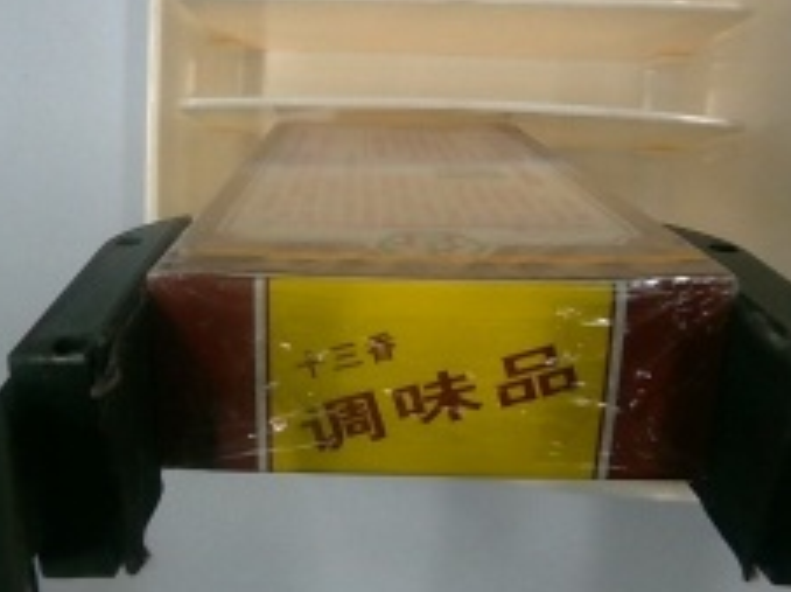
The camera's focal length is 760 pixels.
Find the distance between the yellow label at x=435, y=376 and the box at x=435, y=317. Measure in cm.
about 0.6cm

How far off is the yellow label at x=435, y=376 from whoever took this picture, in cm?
about 6.7cm

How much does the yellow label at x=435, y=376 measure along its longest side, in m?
about 0.030m

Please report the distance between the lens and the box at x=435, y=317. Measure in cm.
about 6.6cm

